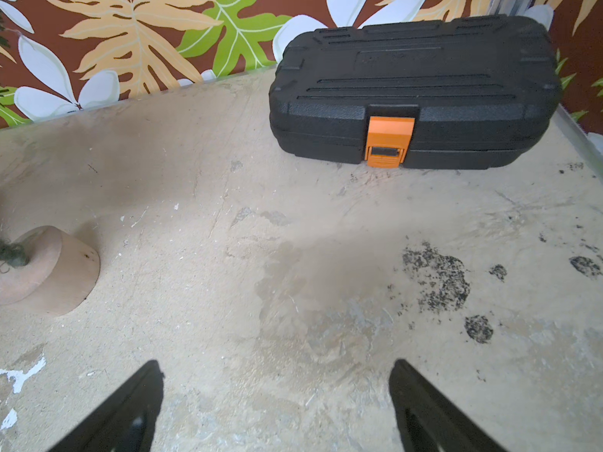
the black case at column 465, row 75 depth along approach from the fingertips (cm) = 19.0
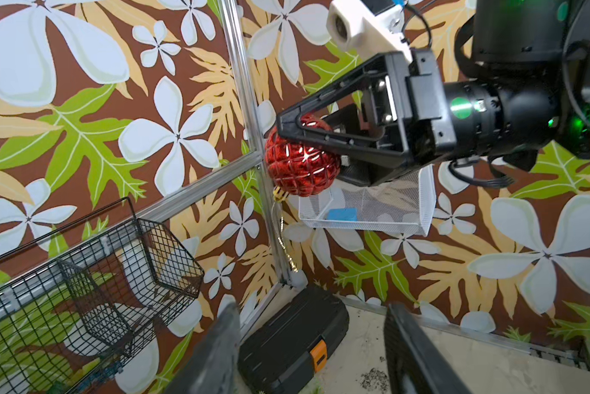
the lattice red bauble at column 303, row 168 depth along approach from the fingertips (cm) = 9.8
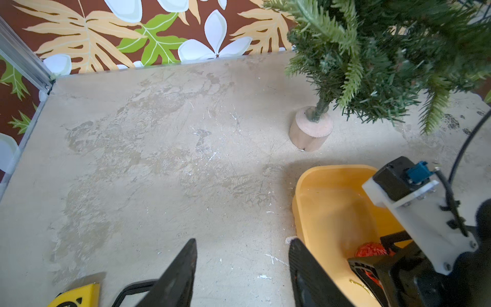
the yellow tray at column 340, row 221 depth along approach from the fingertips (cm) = 15.1
